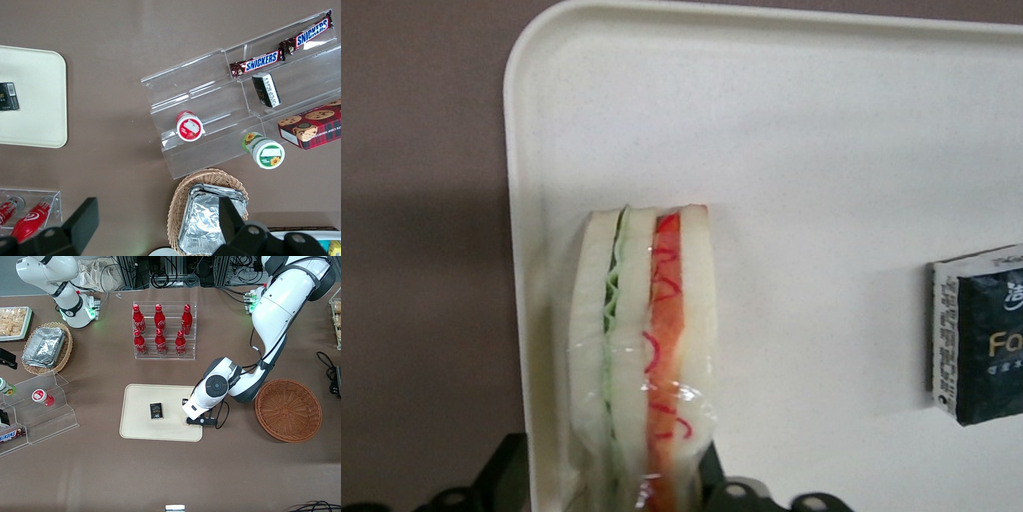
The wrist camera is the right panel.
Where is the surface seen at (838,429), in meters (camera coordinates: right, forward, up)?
(0.078, 0.229, -0.086)

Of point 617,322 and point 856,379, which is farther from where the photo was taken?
point 856,379

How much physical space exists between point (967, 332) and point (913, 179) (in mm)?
69

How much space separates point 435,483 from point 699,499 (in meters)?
0.151

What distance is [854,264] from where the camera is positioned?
21.4 cm

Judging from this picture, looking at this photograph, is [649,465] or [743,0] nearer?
[649,465]

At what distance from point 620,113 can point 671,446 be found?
0.126m

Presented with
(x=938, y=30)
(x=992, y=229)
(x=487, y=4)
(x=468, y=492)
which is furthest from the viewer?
(x=992, y=229)

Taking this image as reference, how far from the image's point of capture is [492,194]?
0.186 metres

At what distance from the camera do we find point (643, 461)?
4.91 inches

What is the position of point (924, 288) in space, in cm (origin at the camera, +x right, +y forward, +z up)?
(11.5, 22.1, -1.6)

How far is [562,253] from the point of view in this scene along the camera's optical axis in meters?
0.192

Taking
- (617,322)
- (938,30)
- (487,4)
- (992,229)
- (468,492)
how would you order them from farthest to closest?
(992,229)
(938,30)
(487,4)
(617,322)
(468,492)

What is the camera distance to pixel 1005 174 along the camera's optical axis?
21.8 centimetres

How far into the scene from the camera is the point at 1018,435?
0.811 ft

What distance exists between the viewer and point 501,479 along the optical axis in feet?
0.389

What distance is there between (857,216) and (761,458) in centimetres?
12.4

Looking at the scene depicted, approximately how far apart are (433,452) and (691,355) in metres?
0.144

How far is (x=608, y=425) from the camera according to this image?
0.424ft

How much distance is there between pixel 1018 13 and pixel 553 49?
19.9cm

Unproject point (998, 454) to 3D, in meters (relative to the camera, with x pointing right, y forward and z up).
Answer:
(0.170, 0.248, -0.106)

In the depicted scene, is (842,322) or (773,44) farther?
(842,322)

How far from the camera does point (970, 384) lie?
200 mm
